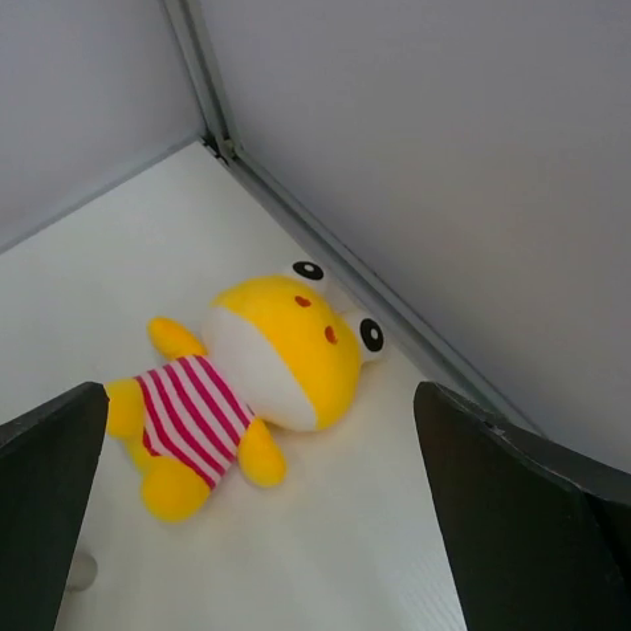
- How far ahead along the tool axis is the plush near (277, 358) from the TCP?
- 4.4 inches ahead.
